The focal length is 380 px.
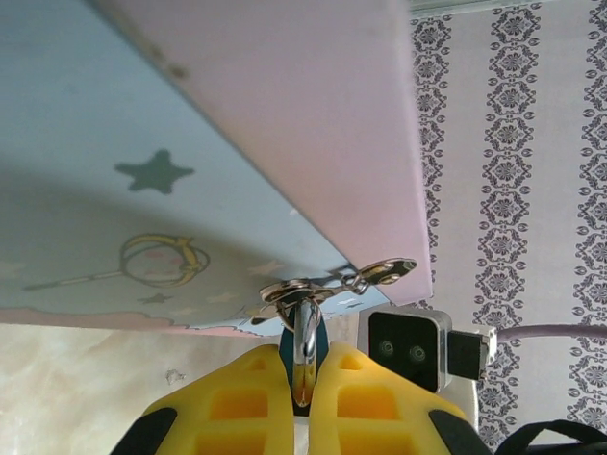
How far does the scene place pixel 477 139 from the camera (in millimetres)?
631

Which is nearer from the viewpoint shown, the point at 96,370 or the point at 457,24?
the point at 96,370

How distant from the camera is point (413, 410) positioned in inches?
2.51

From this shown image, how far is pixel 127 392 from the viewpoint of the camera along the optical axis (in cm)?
16.0

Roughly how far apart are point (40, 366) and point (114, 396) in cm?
3.9

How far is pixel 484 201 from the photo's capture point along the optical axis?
620 millimetres

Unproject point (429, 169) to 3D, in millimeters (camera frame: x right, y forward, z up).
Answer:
(217, 653, 99)

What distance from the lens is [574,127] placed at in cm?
58.2

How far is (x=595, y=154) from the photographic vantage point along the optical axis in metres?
0.570

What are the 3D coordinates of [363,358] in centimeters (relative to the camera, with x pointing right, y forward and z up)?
(1.3, 8.2, -2.9)

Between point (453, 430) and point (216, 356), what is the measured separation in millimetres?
187

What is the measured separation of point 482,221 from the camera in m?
0.618

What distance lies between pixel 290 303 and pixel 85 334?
100mm

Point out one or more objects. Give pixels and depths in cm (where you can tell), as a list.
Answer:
- tin (142, 122)
- padlock (305, 328): 7.8 cm
- metal hasp (388, 271)

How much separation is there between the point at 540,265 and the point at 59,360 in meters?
0.640

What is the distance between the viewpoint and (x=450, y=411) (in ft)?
0.211

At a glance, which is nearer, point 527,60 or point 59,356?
point 59,356

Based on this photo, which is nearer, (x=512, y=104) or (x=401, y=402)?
(x=401, y=402)
